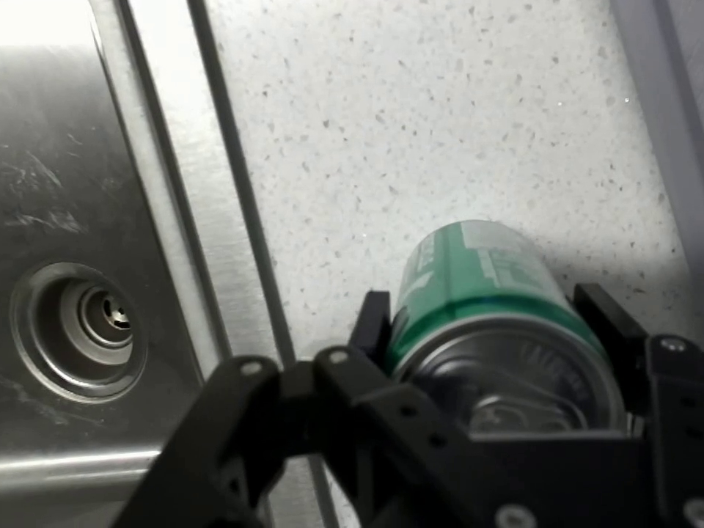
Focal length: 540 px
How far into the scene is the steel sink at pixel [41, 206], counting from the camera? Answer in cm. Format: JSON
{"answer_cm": 38.3}
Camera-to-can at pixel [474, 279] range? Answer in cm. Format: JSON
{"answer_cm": 14.0}
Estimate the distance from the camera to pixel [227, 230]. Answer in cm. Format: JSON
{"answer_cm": 23.8}
